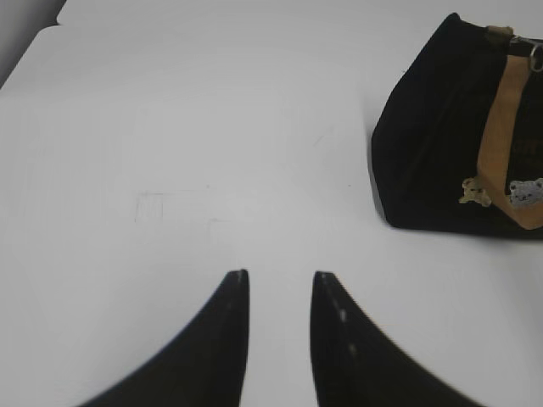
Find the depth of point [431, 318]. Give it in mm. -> 343
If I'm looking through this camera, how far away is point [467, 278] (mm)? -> 372
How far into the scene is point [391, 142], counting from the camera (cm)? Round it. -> 39
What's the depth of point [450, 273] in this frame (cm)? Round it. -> 37
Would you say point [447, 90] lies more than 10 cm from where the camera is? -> yep
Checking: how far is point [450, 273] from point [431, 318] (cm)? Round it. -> 5
